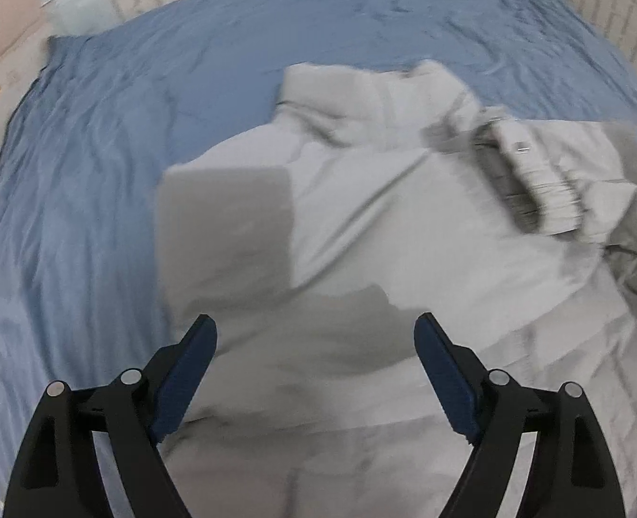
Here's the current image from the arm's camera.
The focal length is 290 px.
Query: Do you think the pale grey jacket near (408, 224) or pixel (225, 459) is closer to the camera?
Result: I'd say pixel (225, 459).
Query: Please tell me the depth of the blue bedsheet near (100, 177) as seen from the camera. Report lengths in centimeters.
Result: 29 centimeters.
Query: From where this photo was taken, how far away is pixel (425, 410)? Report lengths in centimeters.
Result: That's 17 centimeters.
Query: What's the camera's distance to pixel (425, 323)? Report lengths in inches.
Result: Pixel (425, 323) sits about 4 inches away.
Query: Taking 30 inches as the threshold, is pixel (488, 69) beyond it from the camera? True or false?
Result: False.
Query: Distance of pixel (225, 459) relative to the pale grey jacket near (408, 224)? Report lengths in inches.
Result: Around 9 inches.
